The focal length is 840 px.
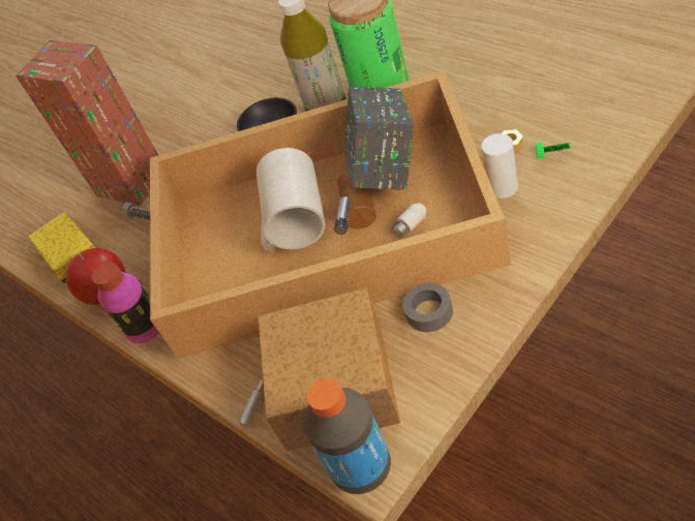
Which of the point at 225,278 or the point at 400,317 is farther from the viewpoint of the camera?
the point at 225,278

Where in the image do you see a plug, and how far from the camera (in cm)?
(409, 220), 94.7 cm

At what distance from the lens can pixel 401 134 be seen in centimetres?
91.2

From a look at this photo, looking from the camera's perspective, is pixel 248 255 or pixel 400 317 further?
pixel 248 255

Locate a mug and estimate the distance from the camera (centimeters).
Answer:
(289,190), 92.7 centimeters

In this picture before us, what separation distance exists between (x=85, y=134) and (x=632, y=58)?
2.272ft

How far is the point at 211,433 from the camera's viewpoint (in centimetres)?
163.5

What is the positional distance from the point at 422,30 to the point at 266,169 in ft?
1.27

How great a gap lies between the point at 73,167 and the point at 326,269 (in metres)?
0.52

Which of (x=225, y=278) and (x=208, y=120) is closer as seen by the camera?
(x=225, y=278)

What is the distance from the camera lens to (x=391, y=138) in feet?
3.00

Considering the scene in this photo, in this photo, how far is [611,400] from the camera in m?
1.48

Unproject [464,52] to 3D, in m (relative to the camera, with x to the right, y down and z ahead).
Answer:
(0.162, -0.288, 1.151)

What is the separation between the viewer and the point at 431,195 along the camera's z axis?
990 mm

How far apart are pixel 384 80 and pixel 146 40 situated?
1.594 ft

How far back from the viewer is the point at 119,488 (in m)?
1.61

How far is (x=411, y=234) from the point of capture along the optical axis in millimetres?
959

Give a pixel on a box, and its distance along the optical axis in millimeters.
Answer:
(323, 351), 804 millimeters

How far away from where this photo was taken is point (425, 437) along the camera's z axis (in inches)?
31.31

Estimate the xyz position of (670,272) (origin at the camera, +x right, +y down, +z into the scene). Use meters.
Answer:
(0.628, 0.023, 1.616)
